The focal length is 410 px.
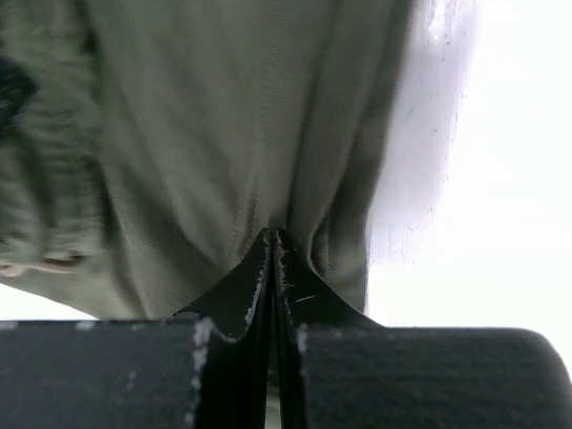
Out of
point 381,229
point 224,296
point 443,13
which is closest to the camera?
point 224,296

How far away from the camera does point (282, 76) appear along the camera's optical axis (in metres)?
0.144

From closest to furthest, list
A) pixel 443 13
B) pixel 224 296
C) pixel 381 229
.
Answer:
pixel 224 296
pixel 443 13
pixel 381 229

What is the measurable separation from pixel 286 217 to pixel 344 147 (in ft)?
0.114

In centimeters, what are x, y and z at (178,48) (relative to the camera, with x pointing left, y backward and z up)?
(4.2, -15.9, 6.5)

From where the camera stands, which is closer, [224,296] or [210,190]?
[224,296]

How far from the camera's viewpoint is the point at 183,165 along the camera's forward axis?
0.569 feet

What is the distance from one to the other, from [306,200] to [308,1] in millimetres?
69

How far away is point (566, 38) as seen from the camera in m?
0.120

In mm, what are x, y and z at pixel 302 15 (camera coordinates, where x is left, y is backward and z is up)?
(-6, -138, 67)

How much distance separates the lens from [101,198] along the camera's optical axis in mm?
190

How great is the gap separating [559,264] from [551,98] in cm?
5.7

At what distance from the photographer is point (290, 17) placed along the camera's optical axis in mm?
138

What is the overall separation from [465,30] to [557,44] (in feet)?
0.086

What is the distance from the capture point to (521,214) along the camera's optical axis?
141 millimetres

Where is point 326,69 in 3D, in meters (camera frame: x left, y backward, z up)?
(-0.015, -0.148, 0.052)

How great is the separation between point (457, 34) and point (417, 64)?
0.015 metres

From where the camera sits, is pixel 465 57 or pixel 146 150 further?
pixel 146 150

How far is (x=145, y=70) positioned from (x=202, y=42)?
0.031m

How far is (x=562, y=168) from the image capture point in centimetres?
13.1

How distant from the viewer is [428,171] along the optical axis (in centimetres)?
15.9

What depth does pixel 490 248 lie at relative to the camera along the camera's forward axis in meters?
0.153
